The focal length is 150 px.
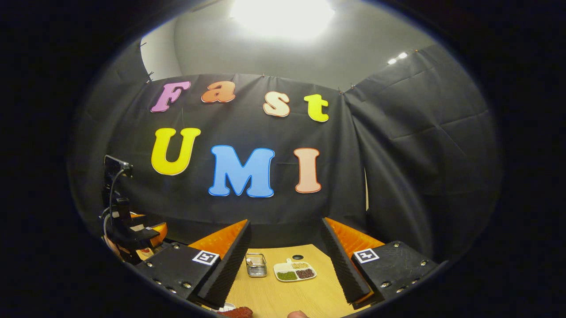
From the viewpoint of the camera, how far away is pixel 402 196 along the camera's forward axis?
1.814 feet

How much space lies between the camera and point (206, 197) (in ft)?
2.041

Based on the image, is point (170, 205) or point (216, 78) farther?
point (216, 78)

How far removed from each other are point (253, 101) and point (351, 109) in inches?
30.09

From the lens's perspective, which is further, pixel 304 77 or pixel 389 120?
pixel 304 77

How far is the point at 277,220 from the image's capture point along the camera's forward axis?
69.2 centimetres

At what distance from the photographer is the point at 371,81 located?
80.6 centimetres

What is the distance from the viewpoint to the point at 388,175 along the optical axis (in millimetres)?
657

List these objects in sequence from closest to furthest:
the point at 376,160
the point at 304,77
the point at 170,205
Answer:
the point at 170,205
the point at 376,160
the point at 304,77

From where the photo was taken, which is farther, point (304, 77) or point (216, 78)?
point (304, 77)

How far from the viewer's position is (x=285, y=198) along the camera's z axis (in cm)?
73.0

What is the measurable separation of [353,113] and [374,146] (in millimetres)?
366

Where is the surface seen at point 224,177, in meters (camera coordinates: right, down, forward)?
(-0.302, 0.089, 0.665)

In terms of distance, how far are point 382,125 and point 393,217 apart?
65.2cm

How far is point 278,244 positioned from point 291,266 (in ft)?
0.817

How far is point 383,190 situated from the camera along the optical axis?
0.665 metres

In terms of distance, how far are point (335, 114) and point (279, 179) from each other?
693 millimetres

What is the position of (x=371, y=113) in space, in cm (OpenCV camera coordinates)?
(61.9, -39.7, 81.3)

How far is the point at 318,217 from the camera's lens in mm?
759

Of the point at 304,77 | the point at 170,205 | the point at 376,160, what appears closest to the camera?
the point at 170,205

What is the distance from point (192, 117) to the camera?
2.196 feet

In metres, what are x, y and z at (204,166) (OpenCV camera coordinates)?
(-0.410, 0.026, 0.649)

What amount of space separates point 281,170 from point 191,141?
1.755ft
